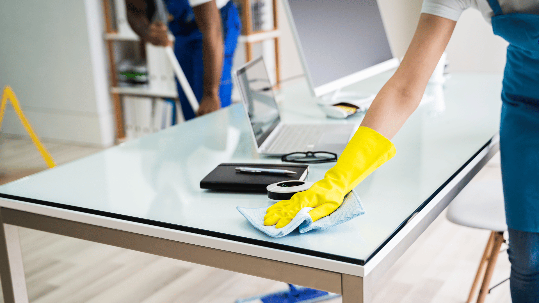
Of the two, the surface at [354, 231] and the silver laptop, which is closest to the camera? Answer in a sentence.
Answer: Of the two, the surface at [354, 231] and the silver laptop, the one nearest the camera is the surface at [354, 231].
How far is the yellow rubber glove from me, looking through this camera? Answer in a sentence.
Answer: The range from the camera to the yellow rubber glove is 1.29 m.
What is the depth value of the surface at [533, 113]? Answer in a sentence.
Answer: The surface at [533, 113] lies at roughly 1.43 m from the camera.
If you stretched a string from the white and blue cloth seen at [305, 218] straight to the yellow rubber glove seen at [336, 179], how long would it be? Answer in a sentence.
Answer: The direct distance between the white and blue cloth seen at [305, 218] and the yellow rubber glove seen at [336, 179] works out to 0.14 m.
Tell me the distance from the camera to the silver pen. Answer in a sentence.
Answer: From the look of it, the silver pen is 1.41 m from the camera.
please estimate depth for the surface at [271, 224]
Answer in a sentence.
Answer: The surface at [271, 224] appears at a camera distance of 1.21 m.
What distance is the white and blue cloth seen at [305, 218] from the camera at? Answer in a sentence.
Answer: The white and blue cloth seen at [305, 218] is at a depth of 1.18 m.
